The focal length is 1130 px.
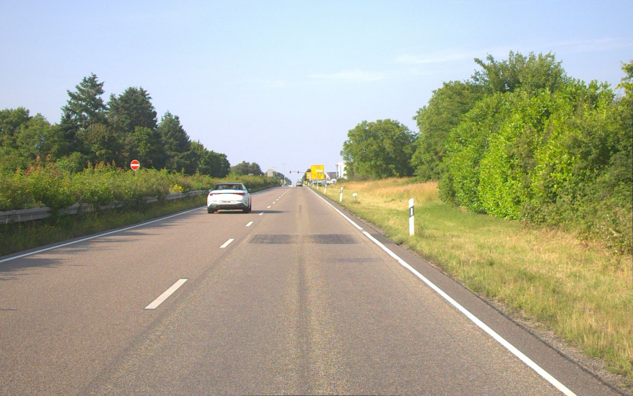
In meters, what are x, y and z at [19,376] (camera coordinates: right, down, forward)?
(-2.29, 1.41, 8.78)

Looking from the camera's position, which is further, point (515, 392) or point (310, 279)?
point (310, 279)

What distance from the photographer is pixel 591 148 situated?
30.1 meters

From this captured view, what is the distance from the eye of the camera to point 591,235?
87.2 feet

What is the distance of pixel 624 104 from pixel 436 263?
52.1 feet

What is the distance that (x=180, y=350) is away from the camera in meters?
10.1

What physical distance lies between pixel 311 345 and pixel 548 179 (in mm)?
23268

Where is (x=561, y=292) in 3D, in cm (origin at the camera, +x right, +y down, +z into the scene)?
(337, 133, 1536)

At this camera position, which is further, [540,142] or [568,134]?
[540,142]

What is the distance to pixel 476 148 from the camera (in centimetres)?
4484

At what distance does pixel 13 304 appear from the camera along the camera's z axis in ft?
44.6

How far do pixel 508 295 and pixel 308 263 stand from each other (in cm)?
593

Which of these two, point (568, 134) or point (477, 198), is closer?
point (568, 134)

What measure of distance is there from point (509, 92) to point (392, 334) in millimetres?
36360

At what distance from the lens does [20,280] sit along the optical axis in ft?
54.8

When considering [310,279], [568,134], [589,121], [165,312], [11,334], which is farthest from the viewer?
[568,134]

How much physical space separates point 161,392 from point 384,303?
6.39 metres

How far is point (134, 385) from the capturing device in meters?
8.39

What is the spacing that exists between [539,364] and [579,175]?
22606 mm

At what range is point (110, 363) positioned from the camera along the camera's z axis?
370 inches

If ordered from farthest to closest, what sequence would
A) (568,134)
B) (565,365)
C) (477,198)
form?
(477,198)
(568,134)
(565,365)

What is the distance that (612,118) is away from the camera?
98.0 ft

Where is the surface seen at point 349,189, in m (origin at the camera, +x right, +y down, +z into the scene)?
(2.46, -0.29, 79.62)
